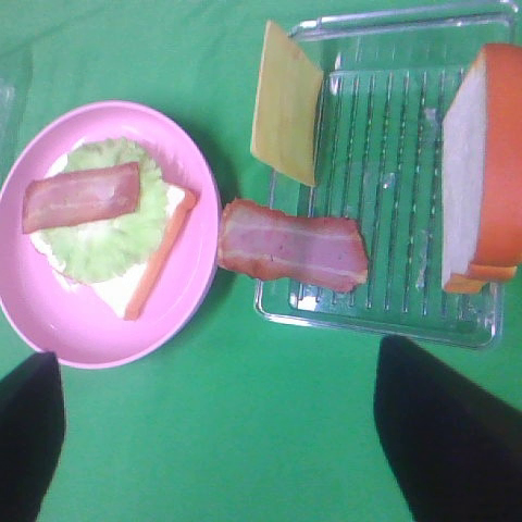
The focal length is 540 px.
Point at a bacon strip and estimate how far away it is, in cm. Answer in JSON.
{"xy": [265, 244], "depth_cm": 32.9}
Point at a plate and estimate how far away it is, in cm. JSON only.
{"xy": [62, 320], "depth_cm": 43.6}
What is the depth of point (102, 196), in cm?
41.8
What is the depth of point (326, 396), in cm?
35.3
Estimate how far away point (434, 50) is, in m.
0.363
